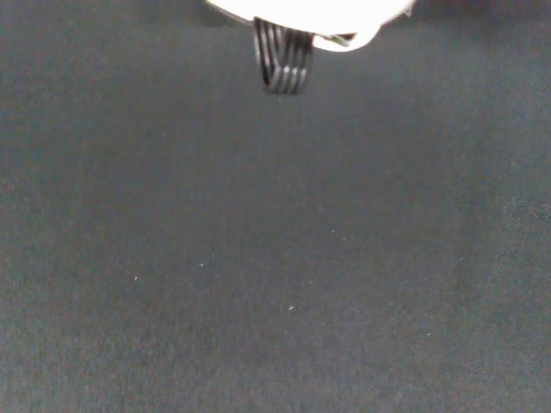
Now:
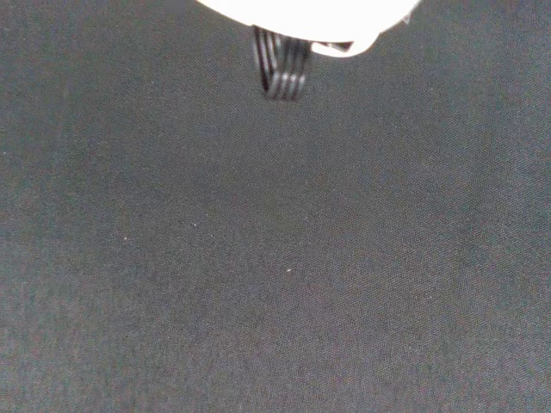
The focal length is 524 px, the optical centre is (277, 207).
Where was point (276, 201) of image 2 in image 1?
[279, 242]
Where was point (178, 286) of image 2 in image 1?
[185, 324]
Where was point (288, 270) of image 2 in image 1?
[291, 308]
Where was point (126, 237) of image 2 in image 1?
[136, 277]
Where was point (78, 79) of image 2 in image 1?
[96, 132]
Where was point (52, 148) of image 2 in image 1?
[71, 194]
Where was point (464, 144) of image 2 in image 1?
[455, 188]
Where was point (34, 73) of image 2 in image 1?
[56, 127]
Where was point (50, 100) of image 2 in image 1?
[70, 151]
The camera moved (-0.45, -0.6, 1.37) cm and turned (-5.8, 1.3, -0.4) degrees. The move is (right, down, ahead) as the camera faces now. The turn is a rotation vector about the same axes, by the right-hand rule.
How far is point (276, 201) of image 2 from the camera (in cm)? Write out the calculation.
Same point in image 1: (279, 242)
Lens distortion: small
Without the rotation = (279, 242) rotated by (5.8, -1.3, 0.4) degrees = (267, 189)
Parallax in y = 189 − 201 = -12 px
Pixels from centre = 189 − 207 = -18 px
Depth = (focal length × move down − pixels from centre × move ahead) ÷ parallax = (524 × (-0.6) − (-18) × 1.37) ÷ (-12) = (-314.4 − (-24.66)) ÷ (-12) = -289.74 ÷ (-12) = 24.1 cm
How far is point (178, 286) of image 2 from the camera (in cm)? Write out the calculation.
Same point in image 1: (185, 324)
Lens distortion: small
Without the rotation = (185, 324) rotated by (5.8, -1.3, 0.4) degrees = (174, 269)
Parallax in y = 269 − 286 = -17 px
Pixels from centre = 269 − 207 = 62 px
Depth = (focal length × move down − pixels from centre × move ahead) ÷ parallax = (524 × (-0.6) − 62 × 1.37) ÷ (-17) = (-314.4 − 84.94) ÷ (-17) = -399.34 ÷ (-17) = 23.5 cm
